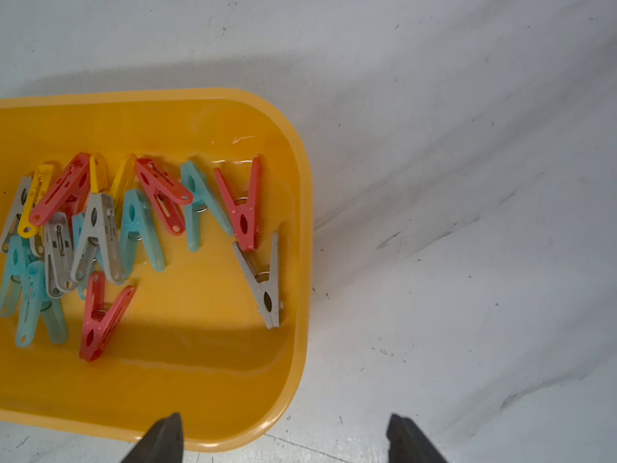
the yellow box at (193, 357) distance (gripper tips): 15.1 cm.
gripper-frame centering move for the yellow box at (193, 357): Left 6.5 cm / down 8.0 cm.
